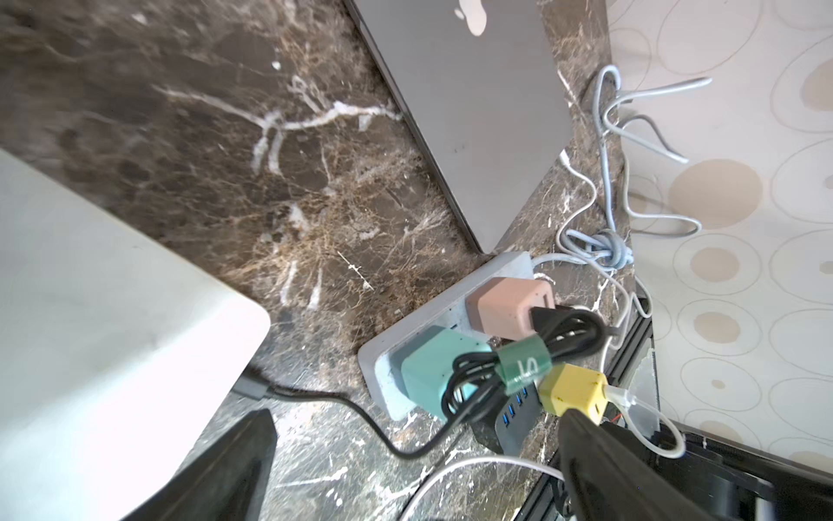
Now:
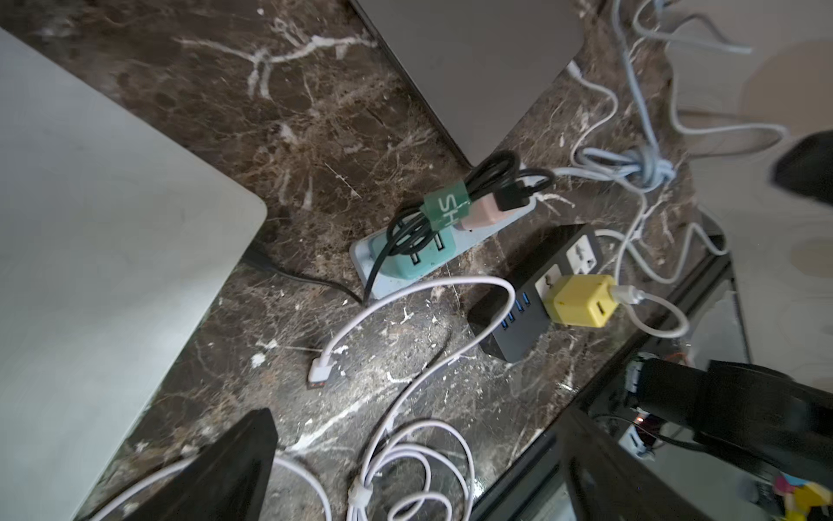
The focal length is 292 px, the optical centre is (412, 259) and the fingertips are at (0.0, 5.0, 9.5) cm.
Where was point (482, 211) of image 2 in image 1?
[516, 326]
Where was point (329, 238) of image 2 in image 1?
[336, 341]
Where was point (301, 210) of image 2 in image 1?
[306, 311]
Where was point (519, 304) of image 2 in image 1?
[518, 396]
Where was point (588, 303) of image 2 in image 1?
[587, 405]
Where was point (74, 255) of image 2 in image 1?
out of view
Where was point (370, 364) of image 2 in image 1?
[369, 483]
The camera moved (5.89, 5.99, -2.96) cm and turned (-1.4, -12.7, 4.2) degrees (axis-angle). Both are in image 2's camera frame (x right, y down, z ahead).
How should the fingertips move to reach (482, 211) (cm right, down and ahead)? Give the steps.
Same point in image 1: (516, 326)
Lens distortion: small
Without the rotation = (516, 326) rotated by (1.4, 12.7, -4.2) degrees = (601, 315)
Parallax in x = 601 − 482 = 119 px
Pixels from centre = 601 − 412 = 189 px
Depth = (focal length × move right − pixels from centre × move ahead) / parallax = (292 × 5.89 − 189 × (-2.96)) / 119 = (1719.88 − (-559.44)) / 119 = 2279.32 / 119 = 19.2 cm
Right of the camera ≈ 4.6 cm
Down from the camera ≈ -3.0 cm
Offset = (right, down, depth) − fingertips = (4.6, -3.0, 19.2) − (0.0, 5.0, 9.5) = (4.6, -8.0, 9.7) cm
Between the fingers? no
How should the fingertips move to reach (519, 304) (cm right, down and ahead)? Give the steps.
Same point in image 1: (518, 396)
Lens distortion: small
Without the rotation = (518, 396) rotated by (1.4, 12.7, -4.2) degrees = (608, 392)
Parallax in x = 608 − 519 = 89 px
Pixels from centre = 608 − 412 = 196 px
Depth = (focal length × move right − pixels from centre × move ahead) / parallax = (292 × 5.89 − 196 × (-2.96)) / 89 = (1719.88 − (-580.16)) / 89 = 2300.04 / 89 = 25.8 cm
Right of the camera ≈ 9.5 cm
Down from the camera ≈ 3.7 cm
Offset = (right, down, depth) − fingertips = (9.5, 3.7, 25.8) − (0.0, 5.0, 9.5) = (9.5, -1.3, 16.3) cm
Between the fingers? no
